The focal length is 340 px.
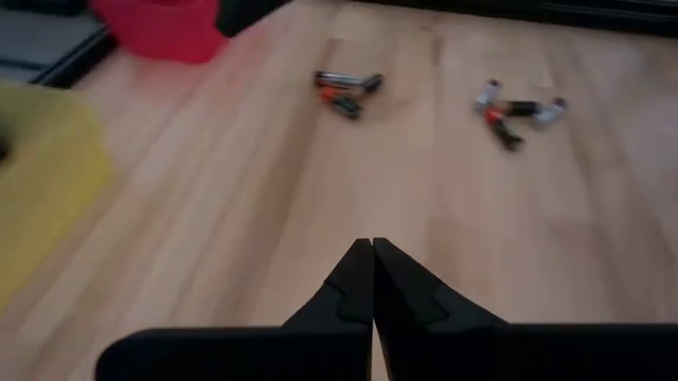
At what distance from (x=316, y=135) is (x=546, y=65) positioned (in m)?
0.310

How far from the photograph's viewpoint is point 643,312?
23.2 centimetres

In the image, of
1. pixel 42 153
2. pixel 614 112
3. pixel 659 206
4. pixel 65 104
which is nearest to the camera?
pixel 42 153

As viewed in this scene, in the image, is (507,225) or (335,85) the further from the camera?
(335,85)

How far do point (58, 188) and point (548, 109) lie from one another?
43.4 centimetres

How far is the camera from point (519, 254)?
0.843 ft

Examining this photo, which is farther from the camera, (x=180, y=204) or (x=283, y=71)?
(x=283, y=71)

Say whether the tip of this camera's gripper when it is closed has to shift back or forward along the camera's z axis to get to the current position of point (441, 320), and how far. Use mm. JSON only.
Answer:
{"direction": "back", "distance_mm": 51}

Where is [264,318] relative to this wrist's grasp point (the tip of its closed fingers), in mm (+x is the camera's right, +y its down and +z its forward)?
(-60, 62, 112)

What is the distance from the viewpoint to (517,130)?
1.127 feet

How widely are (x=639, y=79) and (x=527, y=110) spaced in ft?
0.605

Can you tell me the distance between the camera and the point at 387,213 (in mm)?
277

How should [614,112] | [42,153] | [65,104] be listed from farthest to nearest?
[614,112]
[65,104]
[42,153]

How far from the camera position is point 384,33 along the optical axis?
455 mm

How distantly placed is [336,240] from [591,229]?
0.205m

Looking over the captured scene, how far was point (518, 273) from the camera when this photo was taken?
0.810 ft

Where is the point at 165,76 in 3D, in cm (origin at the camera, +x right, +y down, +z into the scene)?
(-19.6, -13.1, 38.1)

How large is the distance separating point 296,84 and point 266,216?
0.583 ft

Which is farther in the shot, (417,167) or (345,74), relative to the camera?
(345,74)

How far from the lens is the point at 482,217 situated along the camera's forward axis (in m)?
0.277

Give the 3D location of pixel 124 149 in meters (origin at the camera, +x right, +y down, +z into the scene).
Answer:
(-0.197, -0.040, 0.310)

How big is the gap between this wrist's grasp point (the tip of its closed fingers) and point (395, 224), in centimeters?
16.4

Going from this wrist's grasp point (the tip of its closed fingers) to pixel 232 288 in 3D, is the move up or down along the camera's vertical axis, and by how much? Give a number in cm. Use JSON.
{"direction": "down", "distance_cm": 4.6}

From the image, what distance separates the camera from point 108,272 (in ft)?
0.779

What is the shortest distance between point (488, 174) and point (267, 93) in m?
0.238

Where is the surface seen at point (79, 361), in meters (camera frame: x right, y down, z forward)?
(-0.156, 0.100, 0.203)

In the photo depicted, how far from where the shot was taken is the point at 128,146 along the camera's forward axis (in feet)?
1.027
